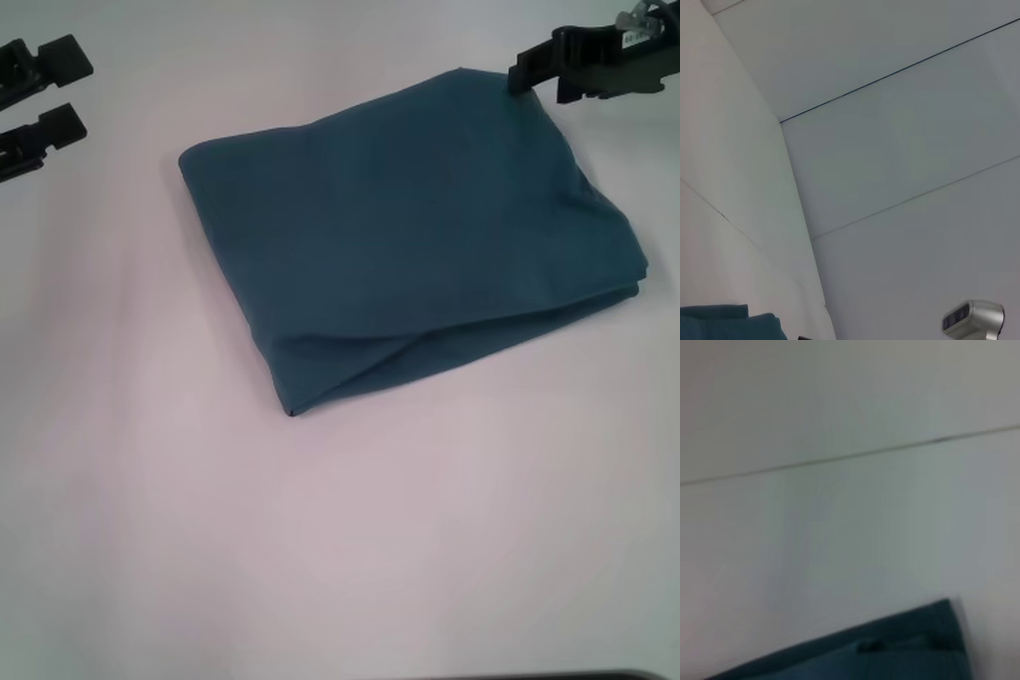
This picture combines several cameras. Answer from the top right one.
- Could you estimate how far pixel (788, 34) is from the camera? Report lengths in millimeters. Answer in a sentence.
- Along the camera's viewing axis, pixel (788, 34) is 1032 millimeters out.
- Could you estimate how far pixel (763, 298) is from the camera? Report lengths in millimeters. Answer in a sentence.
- Along the camera's viewing axis, pixel (763, 298) is 586 millimeters out.
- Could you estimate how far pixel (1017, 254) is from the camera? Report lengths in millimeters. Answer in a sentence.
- Along the camera's viewing axis, pixel (1017, 254) is 923 millimeters out.
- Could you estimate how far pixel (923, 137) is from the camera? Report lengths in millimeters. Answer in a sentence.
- Along the camera's viewing axis, pixel (923, 137) is 1116 millimeters out.
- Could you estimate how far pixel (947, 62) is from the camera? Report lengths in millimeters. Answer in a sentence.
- Along the camera's viewing axis, pixel (947, 62) is 1205 millimeters out.
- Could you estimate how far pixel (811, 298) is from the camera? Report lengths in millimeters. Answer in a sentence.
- Along the camera's viewing axis, pixel (811, 298) is 836 millimeters out.
